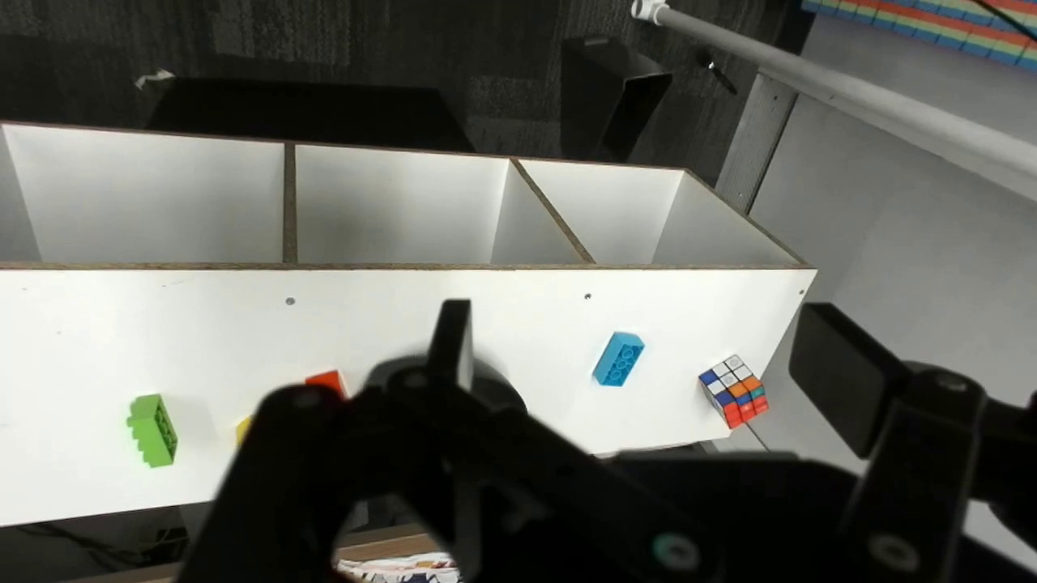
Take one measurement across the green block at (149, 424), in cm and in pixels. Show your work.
Actual size: about 6.8 cm
Opposite edges: (138, 397), (166, 465)
Size in the image = sqrt((166 - 138)^2 + (465 - 397)^2) = 74 px
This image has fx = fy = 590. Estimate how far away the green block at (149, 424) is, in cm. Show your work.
Depth = focal length * actual size / size in the image = 590 * 6.8 / 74 = 54.2 cm
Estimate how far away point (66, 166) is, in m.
0.70
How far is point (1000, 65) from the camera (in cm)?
108.2
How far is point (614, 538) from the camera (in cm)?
6.9
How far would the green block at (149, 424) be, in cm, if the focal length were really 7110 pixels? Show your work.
Depth = focal length * actual size / size in the image = 7110 * 6.8 / 74 = 653.4 cm
